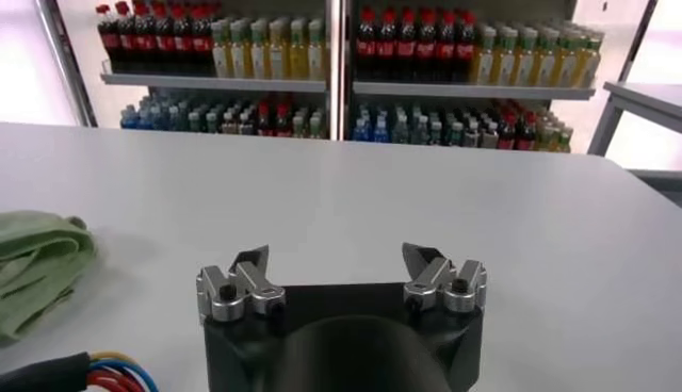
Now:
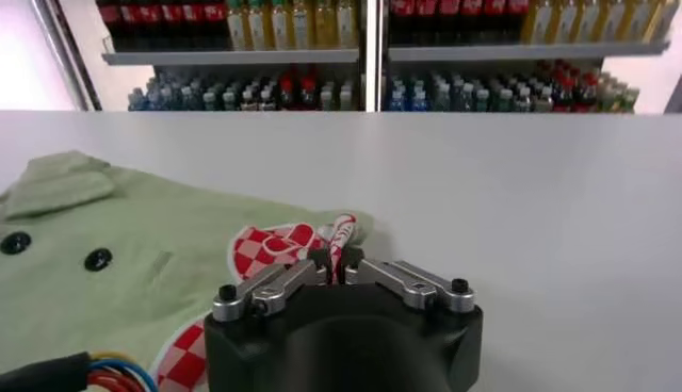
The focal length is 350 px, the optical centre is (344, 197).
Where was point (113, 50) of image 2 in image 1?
[111, 71]
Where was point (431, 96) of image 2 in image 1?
[390, 125]
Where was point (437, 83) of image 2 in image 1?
[397, 114]
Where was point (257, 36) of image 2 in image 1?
[238, 66]
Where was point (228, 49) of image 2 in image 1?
[212, 76]
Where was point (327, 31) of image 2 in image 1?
[300, 65]
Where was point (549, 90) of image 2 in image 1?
[495, 124]
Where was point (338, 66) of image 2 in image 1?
[308, 95]
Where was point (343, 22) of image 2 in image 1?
[313, 58]
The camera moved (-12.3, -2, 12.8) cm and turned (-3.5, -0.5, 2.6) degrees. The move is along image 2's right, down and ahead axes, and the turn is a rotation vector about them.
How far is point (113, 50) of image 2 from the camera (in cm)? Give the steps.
Match in image 1: (111, 71)
Lens distortion: small
With the camera's turn undone = (111, 71) rotated by (3.5, 0.5, -2.6) degrees = (104, 58)
Disparity in x = 104 - 113 = -9 px, too small to triangulate
Estimated depth ≈ 116.0 cm
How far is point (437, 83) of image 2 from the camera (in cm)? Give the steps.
Match in image 1: (397, 114)
Lens distortion: small
With the camera's turn undone = (397, 114) rotated by (3.5, 0.5, -2.6) degrees = (397, 88)
Disparity in x = 397 - 437 = -40 px
Pixels from centre = 397 - 344 = 53 px
Depth = (focal length * move right - pixels from centre * move ahead) / disparity = (350 * (-12.3) - 53 * 12.8) / (-40) = (-4305 - 678.4) / (-40) = -4983.4 / (-40) = 124.6 cm
